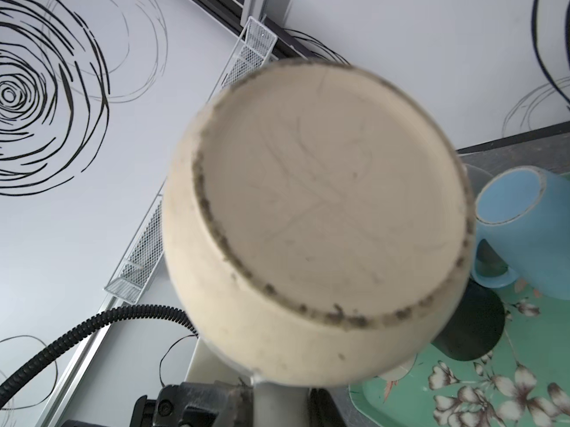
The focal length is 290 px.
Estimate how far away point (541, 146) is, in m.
0.37
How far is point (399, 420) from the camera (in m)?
0.36
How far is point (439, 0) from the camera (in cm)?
35.8
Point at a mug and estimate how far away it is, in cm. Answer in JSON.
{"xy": [562, 243], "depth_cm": 23.2}
